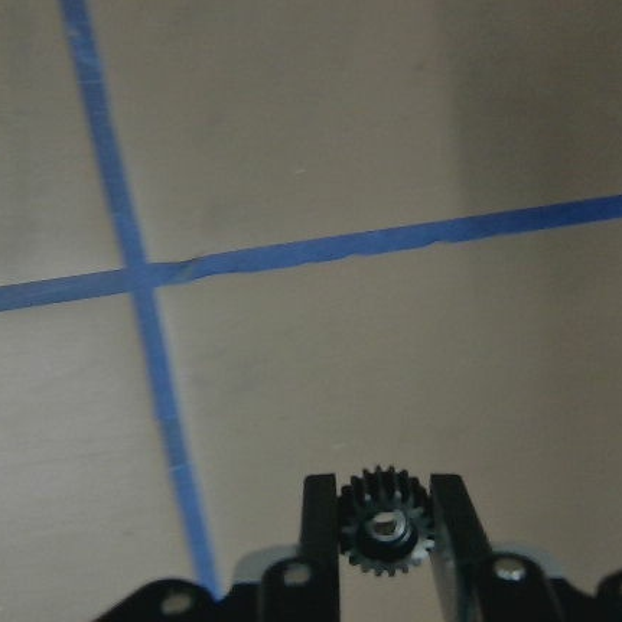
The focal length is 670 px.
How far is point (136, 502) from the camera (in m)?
0.291
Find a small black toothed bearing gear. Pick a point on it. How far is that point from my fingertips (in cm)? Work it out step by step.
Where the fingertips would meet: pixel (382, 517), depth ≈ 16.0 cm
Small black toothed bearing gear: pixel (386, 520), depth ≈ 14.6 cm
Ahead = object depth - fingertip depth = 14.6 - 16.0 = -1.4 cm
Right of the fingertips ≈ 0.0 cm
Down from the fingertips ≈ -0.4 cm
Straight-line distance = √(ahead² + right² + down²) = √((-1.4)² + 0.0² + (-0.4)²) = 1.5 cm
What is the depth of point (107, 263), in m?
0.266
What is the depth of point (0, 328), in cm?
26.8
